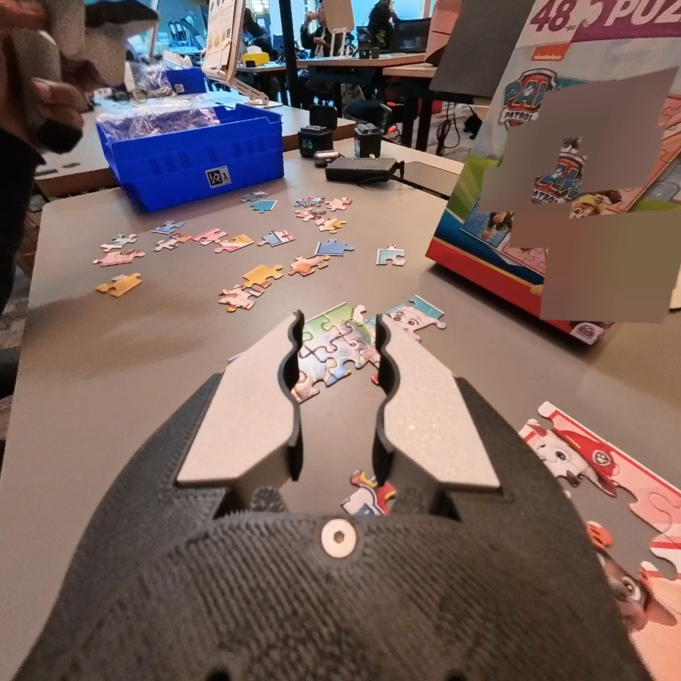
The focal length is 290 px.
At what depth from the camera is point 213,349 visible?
0.264 metres

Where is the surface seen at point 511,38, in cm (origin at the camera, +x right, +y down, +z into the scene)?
(17.4, -30.7, 29.0)

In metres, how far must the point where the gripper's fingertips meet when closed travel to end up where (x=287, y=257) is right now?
0.249

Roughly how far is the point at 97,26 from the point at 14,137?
128 millimetres

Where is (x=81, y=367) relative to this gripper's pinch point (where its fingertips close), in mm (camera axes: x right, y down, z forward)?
(-231, 38, 103)

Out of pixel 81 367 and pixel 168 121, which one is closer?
pixel 81 367

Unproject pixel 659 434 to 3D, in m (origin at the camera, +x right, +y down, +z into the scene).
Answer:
(0.215, 0.063, 0.193)

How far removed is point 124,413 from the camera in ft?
0.725

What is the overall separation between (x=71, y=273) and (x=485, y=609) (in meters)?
0.505

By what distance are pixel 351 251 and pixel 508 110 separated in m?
0.202

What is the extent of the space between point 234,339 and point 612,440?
11.90 inches

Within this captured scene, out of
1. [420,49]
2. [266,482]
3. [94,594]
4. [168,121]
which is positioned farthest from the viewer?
[420,49]

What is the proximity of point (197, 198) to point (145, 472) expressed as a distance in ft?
1.909

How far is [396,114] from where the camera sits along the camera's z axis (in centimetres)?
254.6

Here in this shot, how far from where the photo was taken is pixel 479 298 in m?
0.300

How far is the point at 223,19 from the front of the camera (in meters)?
0.923

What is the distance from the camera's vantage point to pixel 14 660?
0.133 m

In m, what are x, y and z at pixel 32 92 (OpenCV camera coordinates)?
(-0.277, -0.223, 0.257)

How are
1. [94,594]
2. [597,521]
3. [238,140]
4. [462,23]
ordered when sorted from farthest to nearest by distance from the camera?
[238,140]
[462,23]
[597,521]
[94,594]

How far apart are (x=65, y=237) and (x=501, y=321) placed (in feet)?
2.025

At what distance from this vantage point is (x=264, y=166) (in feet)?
1.815

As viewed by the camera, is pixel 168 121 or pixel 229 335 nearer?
pixel 229 335

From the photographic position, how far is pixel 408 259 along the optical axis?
358 mm

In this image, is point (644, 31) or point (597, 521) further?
point (644, 31)

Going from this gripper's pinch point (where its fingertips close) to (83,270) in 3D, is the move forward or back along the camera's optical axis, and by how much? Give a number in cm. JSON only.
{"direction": "forward", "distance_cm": 21.6}

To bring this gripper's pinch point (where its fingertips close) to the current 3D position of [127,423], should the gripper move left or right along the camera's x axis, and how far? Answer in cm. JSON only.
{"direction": "left", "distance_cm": 16.1}

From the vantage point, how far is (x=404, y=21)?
8.129ft
